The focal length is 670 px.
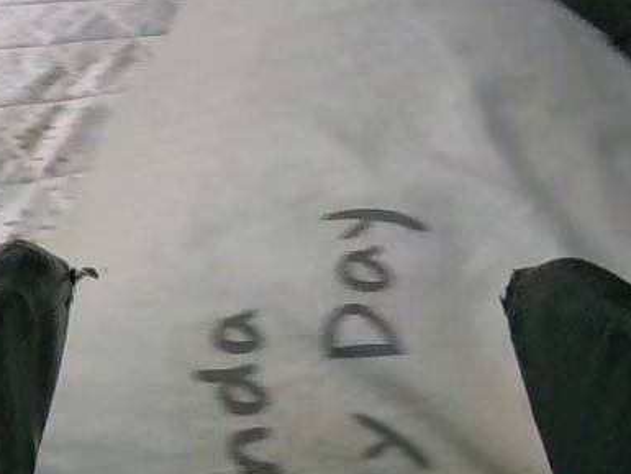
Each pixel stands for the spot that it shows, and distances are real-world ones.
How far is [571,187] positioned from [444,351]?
3.42 inches

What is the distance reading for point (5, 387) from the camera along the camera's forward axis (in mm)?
70

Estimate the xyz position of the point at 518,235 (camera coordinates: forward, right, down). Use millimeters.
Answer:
(221, 64, 0)

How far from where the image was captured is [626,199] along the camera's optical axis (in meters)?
0.254

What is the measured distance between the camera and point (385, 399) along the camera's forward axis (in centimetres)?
19.4

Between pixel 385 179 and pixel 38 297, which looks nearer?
pixel 38 297

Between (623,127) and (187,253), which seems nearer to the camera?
(187,253)

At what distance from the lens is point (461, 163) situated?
9.54 inches

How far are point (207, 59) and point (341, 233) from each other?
0.536 feet

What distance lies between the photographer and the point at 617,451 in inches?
3.12

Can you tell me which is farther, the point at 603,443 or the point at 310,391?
the point at 310,391

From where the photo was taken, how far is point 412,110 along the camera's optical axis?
10.62 inches

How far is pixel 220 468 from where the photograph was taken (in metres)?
0.192

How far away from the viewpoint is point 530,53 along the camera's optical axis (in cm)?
32.5

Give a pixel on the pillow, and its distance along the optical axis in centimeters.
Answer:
(371, 176), 24.1 centimeters

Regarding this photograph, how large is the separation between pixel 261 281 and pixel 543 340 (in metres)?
0.129

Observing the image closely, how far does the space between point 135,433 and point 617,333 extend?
15.4 centimetres

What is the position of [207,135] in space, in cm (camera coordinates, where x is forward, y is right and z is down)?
(28.0, -4.6, -4.3)
